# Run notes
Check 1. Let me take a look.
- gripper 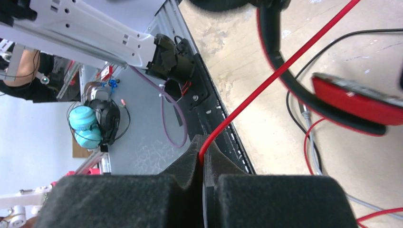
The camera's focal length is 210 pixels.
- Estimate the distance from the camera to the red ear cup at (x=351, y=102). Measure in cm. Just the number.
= 15.3
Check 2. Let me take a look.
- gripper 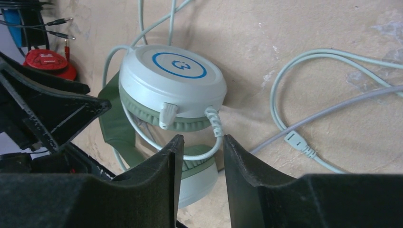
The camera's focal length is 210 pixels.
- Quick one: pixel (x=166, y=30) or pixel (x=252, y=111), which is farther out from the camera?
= pixel (x=166, y=30)
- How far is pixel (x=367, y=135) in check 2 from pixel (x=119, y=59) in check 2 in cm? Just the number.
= 33.4
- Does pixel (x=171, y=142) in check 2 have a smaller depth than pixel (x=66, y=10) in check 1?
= yes
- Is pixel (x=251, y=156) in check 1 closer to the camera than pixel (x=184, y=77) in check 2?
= no
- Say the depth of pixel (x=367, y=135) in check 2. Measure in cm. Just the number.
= 16.3
